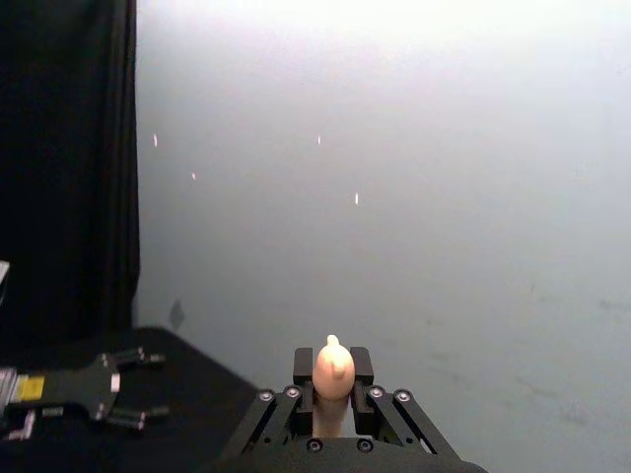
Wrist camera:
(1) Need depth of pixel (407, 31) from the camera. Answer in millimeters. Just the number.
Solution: 478
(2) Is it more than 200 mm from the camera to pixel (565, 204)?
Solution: yep
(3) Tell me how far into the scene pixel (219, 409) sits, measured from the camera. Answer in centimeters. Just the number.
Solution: 62.1
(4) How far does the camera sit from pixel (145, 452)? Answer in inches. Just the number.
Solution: 20.1
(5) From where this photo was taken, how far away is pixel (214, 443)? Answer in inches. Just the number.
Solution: 21.3
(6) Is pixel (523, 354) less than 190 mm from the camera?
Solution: nope
